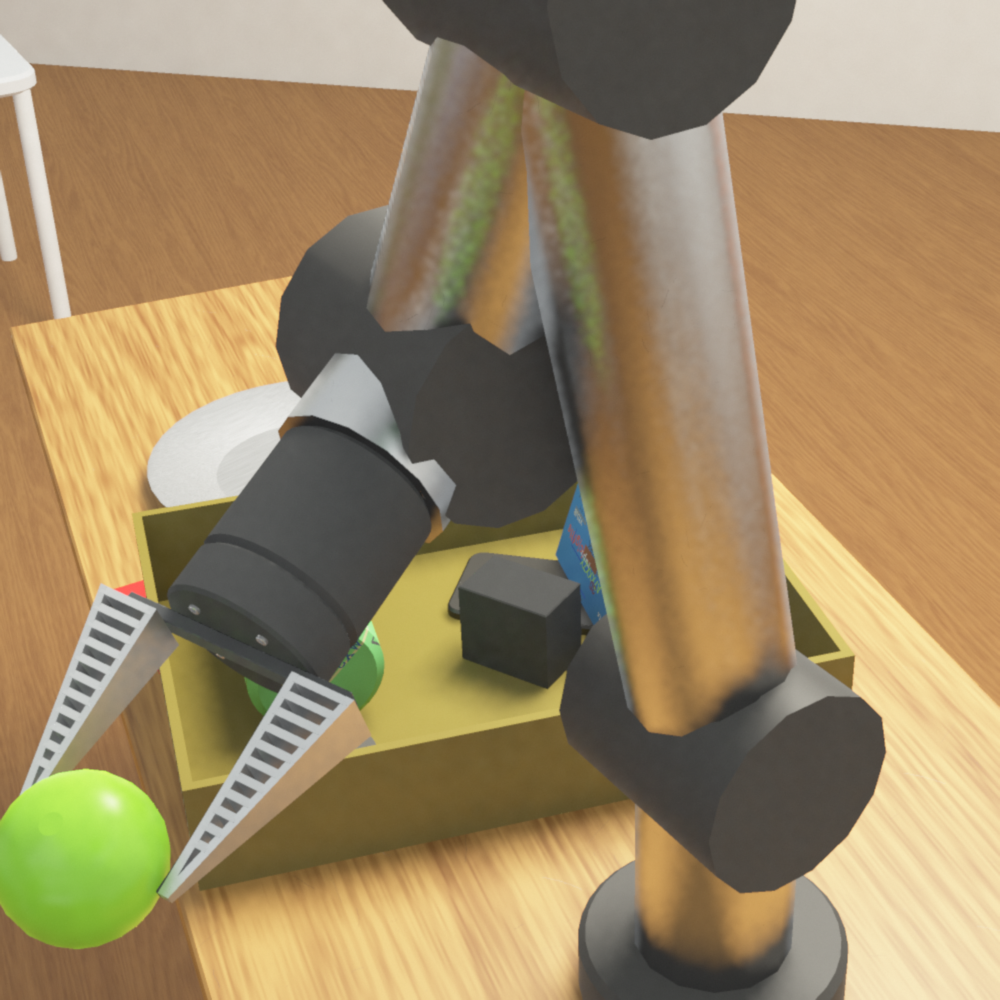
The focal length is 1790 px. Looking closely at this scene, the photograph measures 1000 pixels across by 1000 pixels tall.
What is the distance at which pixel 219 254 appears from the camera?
10.823ft

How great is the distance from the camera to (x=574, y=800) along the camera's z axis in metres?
1.066

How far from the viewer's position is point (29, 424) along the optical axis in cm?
277.7

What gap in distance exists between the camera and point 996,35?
357.9 cm

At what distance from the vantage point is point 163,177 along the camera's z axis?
143.07 inches

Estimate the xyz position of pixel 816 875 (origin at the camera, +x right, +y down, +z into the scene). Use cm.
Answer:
(18.0, 21.3, 101.7)

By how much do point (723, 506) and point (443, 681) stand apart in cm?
47.7

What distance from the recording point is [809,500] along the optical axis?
2.508 m

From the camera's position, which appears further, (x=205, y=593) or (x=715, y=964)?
(x=715, y=964)

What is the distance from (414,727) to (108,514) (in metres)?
0.366

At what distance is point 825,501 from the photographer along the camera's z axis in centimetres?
250.4

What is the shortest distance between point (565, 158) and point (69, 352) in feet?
3.476

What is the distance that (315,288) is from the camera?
780 mm

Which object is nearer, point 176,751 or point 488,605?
point 176,751

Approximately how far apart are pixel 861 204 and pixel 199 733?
2.511m

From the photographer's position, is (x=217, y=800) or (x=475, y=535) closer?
(x=217, y=800)

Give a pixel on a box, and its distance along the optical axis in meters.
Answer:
[520,621], 1.148 meters

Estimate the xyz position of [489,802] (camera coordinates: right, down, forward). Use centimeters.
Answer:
(-0.6, 17.7, 104.9)
